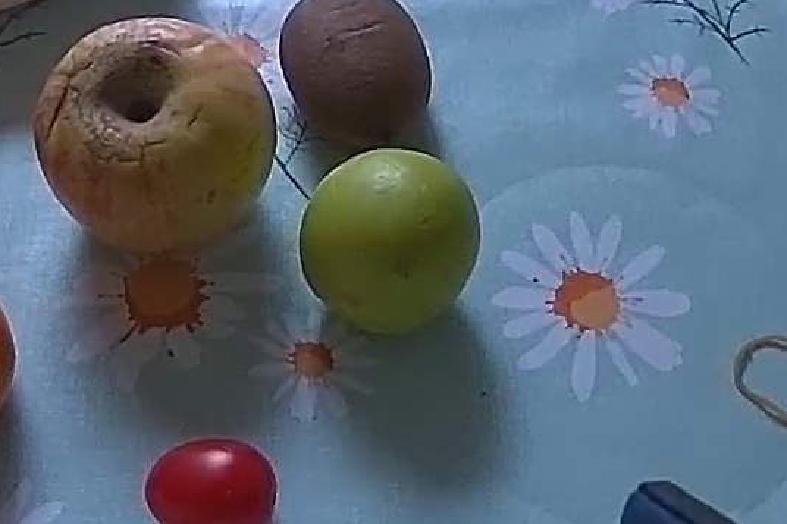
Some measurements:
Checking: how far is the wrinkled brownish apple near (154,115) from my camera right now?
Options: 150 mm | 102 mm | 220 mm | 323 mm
323 mm

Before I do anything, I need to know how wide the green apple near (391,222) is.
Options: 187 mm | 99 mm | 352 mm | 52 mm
52 mm

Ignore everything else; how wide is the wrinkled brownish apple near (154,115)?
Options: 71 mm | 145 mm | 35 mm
71 mm

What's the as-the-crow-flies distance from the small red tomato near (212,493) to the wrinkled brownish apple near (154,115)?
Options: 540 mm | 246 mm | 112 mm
112 mm

